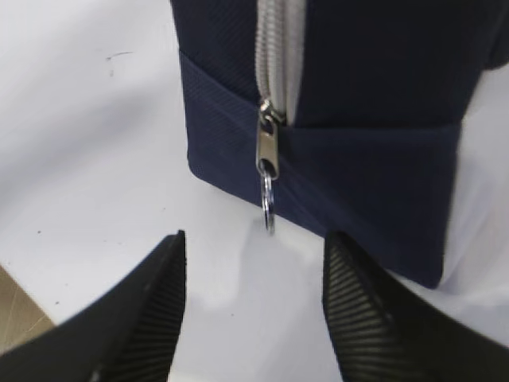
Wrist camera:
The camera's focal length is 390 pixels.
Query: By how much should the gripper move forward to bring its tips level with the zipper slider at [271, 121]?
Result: about 0.02 metres
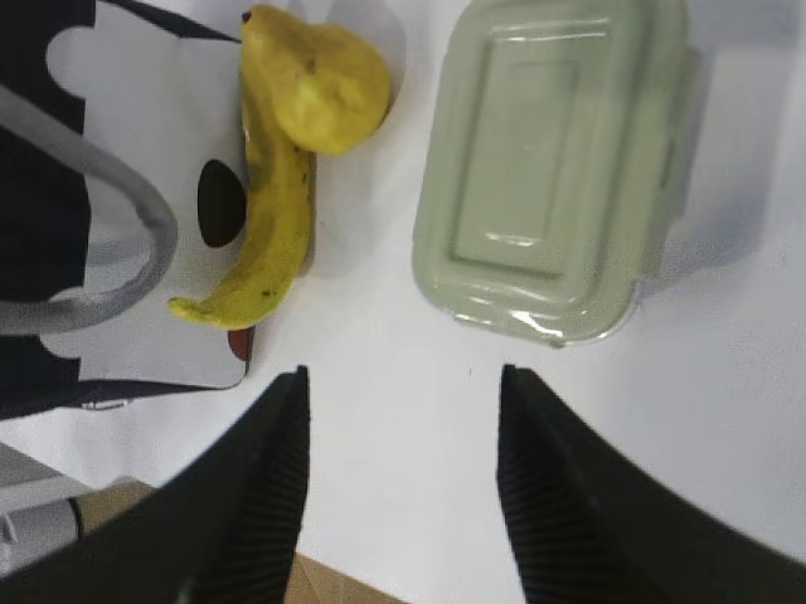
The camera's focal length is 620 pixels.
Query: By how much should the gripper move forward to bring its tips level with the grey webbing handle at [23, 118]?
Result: about 0.20 metres
